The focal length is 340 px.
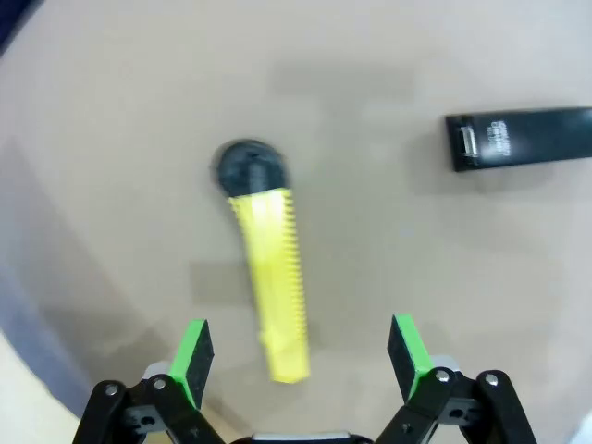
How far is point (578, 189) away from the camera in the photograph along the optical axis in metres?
0.172

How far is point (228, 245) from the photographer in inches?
7.31

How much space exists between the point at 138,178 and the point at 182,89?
0.058 m

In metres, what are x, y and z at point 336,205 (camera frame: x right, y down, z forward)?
(0.021, -0.012, 0.180)

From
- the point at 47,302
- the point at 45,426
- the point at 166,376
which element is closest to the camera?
the point at 166,376

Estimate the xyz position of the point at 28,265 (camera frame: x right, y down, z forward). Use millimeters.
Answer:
(-203, 28, 195)

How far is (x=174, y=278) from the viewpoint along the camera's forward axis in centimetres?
19.1

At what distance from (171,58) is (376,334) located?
0.664ft

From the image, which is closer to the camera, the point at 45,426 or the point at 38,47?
the point at 45,426

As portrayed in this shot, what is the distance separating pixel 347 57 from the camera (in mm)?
164

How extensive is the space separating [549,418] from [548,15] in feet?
1.087

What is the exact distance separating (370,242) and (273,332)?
75mm

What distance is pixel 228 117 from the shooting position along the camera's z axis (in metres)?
0.172

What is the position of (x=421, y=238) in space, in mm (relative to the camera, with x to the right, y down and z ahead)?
(71, 5, 182)

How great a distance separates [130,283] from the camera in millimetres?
193

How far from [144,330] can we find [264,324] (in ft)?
0.275

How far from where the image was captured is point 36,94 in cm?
16.9

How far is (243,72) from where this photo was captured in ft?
0.548

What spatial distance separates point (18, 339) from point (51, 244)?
11.7 centimetres

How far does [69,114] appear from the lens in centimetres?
17.2

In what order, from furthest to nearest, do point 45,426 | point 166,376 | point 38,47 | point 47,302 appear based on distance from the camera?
point 47,302, point 38,47, point 45,426, point 166,376

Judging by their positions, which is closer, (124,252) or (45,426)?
(45,426)

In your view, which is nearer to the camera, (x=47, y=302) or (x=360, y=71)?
(x=360, y=71)
